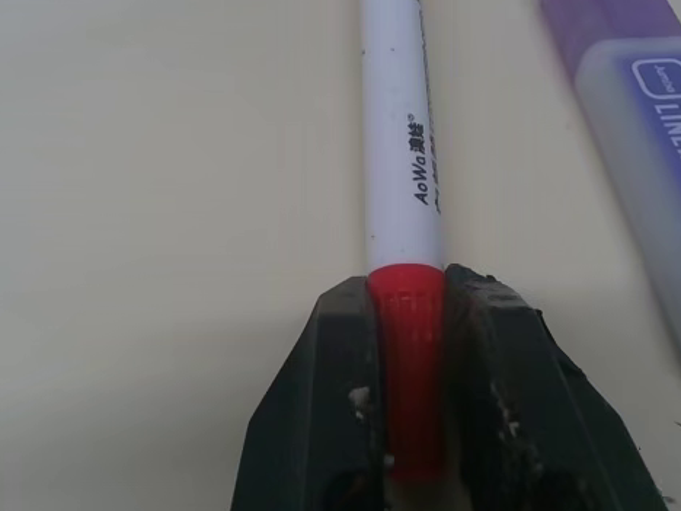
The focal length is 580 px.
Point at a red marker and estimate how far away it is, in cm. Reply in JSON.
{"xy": [403, 195], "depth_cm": 10.2}
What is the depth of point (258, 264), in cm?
11.8
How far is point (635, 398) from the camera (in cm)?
10.5
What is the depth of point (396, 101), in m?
0.11
